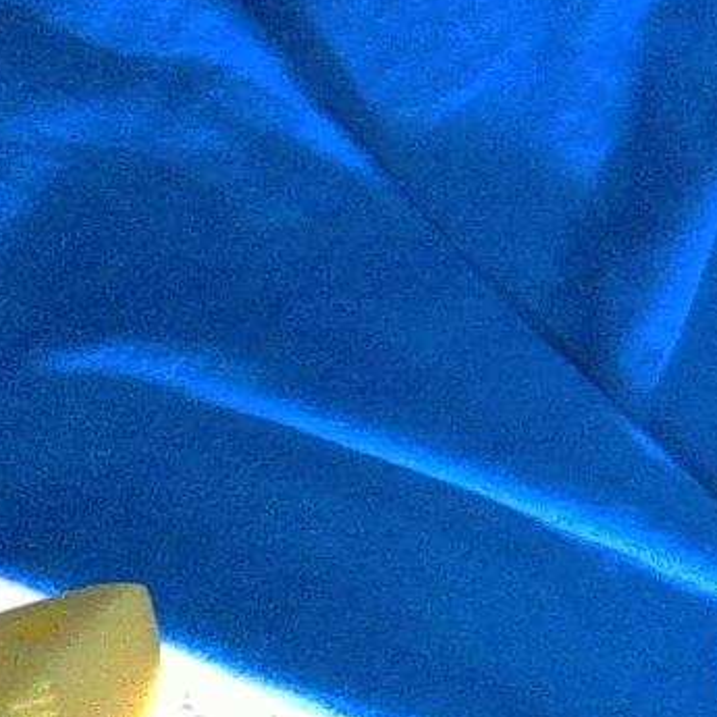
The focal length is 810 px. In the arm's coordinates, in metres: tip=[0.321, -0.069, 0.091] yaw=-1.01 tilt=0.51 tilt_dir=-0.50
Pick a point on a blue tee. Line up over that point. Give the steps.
Blue tee: at (454, 250)
Spot straight below the gripper: (277, 424)
Error right in the picture ~ 0.038 m
Error up in the picture ~ 0.033 m
Picture right, in the arm's axes = (cos(yaw), sin(yaw)) = (cos(-1.01), sin(-1.01)) = (0.532, -0.847)
Picture up, in the arm's axes = (-sin(yaw), cos(yaw)) = (0.847, 0.532)
Move = error right * picture right + error up * picture up = 0.038 * (0.532, -0.847) + 0.033 * (0.847, 0.532) = (0.048, -0.015) m
Target = tip + move = (0.321, -0.069) + (0.048, -0.015) = (0.369, -0.084) m
Length of the move = sqrt(0.048**2 + (-0.015)**2) = 0.050 m
Lined up already (within 0.02 m)? 0.050 >= 0.02, so no
